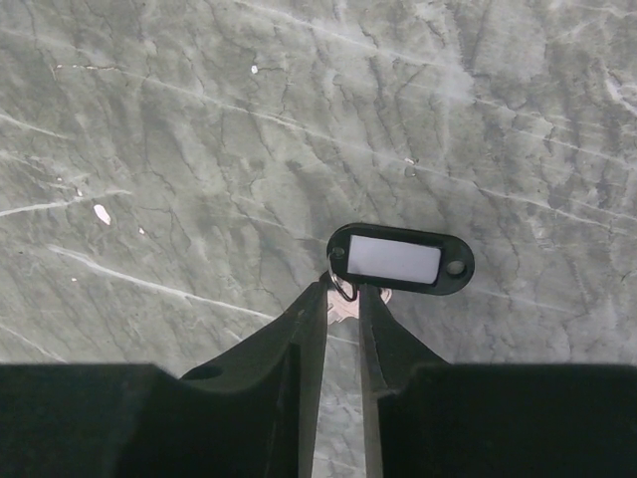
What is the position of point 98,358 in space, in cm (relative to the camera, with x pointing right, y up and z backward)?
(-10.0, -5.4, -20.6)

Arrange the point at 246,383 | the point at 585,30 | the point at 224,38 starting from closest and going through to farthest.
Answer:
the point at 246,383 → the point at 585,30 → the point at 224,38

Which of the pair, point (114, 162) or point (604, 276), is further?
point (114, 162)

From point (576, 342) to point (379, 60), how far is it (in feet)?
0.381

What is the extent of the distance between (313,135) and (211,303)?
81mm

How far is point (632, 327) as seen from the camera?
136 millimetres

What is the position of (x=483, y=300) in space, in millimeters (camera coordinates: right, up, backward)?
(57, -21, -145)

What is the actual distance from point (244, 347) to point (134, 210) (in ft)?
0.307

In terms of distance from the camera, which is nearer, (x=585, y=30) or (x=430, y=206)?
(x=585, y=30)

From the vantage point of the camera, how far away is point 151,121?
0.143 m

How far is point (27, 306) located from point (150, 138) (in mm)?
110

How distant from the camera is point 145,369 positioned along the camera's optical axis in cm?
3.5

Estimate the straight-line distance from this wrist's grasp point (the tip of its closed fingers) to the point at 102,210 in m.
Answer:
0.092

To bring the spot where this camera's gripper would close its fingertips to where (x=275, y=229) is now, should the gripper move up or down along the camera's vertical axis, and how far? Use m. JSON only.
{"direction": "up", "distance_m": 0.021}

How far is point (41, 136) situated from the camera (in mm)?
156

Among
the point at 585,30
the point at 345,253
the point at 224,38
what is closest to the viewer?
the point at 585,30

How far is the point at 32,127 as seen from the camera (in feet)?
0.509

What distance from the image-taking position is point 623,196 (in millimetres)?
118

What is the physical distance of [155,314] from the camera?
184mm

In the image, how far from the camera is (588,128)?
0.112m

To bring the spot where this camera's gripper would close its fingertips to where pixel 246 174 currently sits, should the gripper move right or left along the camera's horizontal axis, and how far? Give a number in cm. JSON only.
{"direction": "left", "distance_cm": 3.1}

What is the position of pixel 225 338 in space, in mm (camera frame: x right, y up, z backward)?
(-38, -41, -182)

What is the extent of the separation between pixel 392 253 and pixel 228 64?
0.252 feet

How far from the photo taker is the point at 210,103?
135 mm

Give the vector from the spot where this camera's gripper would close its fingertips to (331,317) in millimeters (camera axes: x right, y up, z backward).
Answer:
(-3, -11, -13)

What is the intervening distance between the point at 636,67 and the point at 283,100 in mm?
96

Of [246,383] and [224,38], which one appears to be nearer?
[246,383]
